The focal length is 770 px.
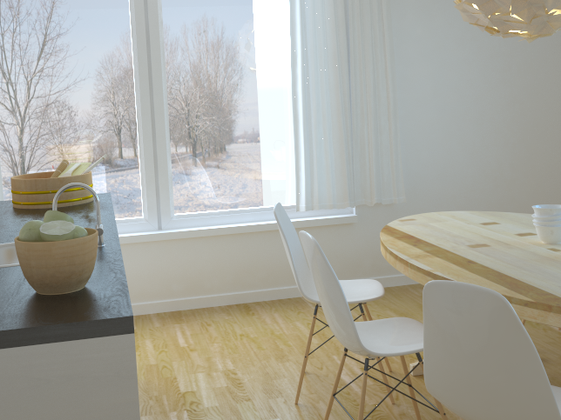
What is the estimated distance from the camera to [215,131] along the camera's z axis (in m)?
5.24

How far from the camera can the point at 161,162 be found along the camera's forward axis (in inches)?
203

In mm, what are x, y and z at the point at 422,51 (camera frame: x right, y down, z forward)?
(1011, -1125, 5410)

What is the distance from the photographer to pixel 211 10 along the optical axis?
16.8ft

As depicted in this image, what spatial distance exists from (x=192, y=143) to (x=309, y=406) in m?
2.24

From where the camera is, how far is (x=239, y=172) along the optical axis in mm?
5314

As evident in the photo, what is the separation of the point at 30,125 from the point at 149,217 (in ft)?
3.19

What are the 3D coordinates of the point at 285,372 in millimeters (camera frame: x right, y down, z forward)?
(24, 828, 4001)

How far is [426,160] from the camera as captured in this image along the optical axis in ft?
18.1

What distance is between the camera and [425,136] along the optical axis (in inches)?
217

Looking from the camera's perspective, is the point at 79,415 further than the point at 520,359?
No

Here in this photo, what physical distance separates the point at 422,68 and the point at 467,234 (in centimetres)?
215

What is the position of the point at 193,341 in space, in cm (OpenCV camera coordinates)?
(-51, 77, 458)

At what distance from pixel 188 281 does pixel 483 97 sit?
8.15 feet

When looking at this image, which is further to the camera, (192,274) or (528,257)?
(192,274)

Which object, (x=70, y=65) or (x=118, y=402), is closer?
(x=118, y=402)

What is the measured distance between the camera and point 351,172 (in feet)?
17.3

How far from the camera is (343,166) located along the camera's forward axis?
5.25 meters

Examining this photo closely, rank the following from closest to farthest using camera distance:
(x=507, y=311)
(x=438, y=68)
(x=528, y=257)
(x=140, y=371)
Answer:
(x=507, y=311)
(x=528, y=257)
(x=140, y=371)
(x=438, y=68)

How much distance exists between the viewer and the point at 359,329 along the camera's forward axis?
3139 millimetres

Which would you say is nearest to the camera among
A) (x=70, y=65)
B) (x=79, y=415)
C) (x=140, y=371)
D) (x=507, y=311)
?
(x=79, y=415)

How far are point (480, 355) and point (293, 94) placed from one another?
11.1 ft

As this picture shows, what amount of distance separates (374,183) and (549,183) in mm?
1448
